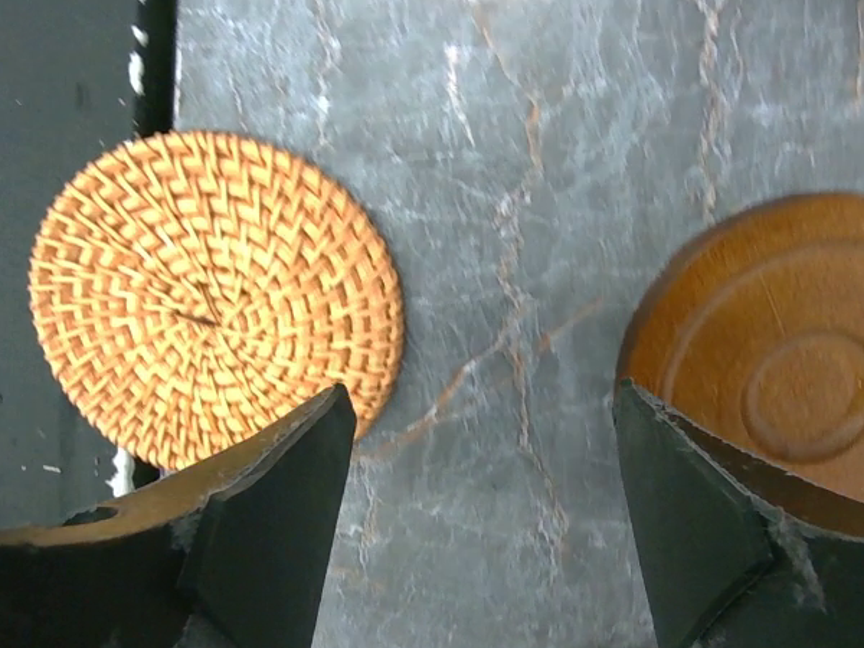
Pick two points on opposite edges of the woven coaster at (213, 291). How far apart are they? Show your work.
Actual span ≈ 9.7 cm
Opposite edges: (35, 325), (390, 260)
Span in the image = √((390 - 35)² + (325 - 260)²) = 361 px
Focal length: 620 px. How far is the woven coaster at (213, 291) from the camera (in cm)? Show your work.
Distance = focal length · actual span / span in the image = 620 · 9.7 / 361 = 16.7 cm
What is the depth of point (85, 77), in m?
0.16
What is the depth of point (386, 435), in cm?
18.3
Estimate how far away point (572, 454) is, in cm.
18.5
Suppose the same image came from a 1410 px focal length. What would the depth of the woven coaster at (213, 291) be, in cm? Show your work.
Distance = focal length · actual span / span in the image = 1410 · 9.7 / 361 = 37.9 cm
